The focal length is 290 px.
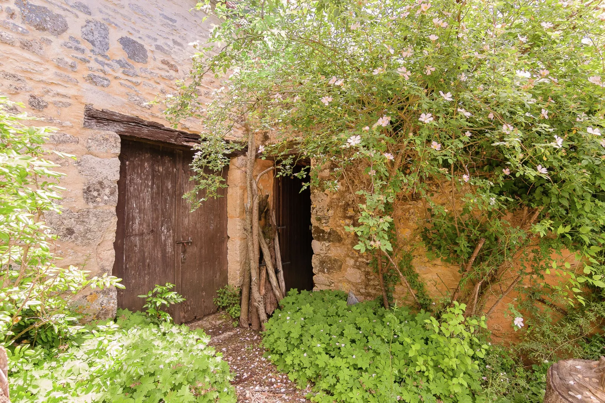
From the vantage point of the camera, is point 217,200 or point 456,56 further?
point 217,200

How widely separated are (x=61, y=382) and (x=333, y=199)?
104 inches

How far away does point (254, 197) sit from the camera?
3.49m

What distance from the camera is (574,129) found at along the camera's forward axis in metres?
1.66

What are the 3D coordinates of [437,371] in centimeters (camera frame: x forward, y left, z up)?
(214, -98, -124)

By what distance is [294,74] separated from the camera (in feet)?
7.65

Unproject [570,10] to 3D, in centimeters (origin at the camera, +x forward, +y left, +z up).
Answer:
(162, -148, 105)

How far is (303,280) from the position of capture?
472cm

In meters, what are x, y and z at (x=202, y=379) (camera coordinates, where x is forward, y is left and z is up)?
(1.91, 0.64, -1.15)

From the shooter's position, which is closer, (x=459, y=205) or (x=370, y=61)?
(x=370, y=61)

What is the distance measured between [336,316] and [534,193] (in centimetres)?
187

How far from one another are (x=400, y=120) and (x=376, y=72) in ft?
2.10

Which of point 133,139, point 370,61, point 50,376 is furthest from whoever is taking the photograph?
point 133,139

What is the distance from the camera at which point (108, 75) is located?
8.24 feet

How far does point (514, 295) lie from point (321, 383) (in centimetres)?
174

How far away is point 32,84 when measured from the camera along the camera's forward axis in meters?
2.14

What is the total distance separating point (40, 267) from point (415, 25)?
2544 mm

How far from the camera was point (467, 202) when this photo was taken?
2027 millimetres

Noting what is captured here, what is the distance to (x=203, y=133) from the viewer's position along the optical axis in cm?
276

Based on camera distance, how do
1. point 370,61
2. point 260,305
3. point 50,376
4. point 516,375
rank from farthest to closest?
point 260,305 > point 516,375 > point 370,61 > point 50,376

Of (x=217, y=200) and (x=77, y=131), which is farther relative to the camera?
(x=217, y=200)

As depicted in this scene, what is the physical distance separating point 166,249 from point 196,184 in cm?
78

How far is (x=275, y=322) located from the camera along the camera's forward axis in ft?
9.37
